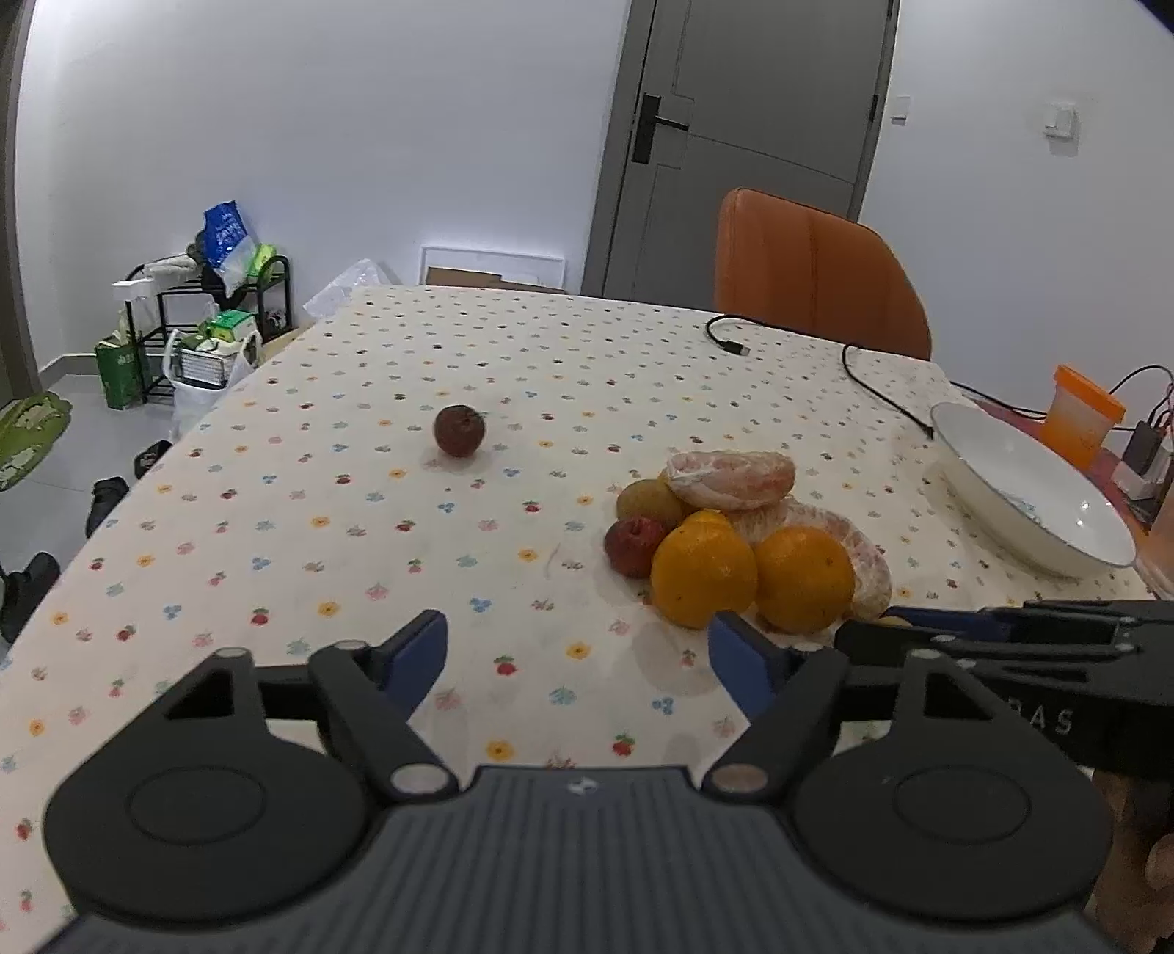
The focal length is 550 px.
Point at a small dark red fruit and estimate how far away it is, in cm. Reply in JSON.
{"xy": [458, 428], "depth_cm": 26.0}
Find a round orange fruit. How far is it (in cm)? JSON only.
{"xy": [805, 568], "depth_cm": 18.6}
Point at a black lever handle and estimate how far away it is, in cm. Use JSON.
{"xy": [650, 107], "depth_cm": 135.8}
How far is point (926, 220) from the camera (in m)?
1.202
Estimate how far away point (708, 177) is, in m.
1.490
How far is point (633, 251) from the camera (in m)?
1.624
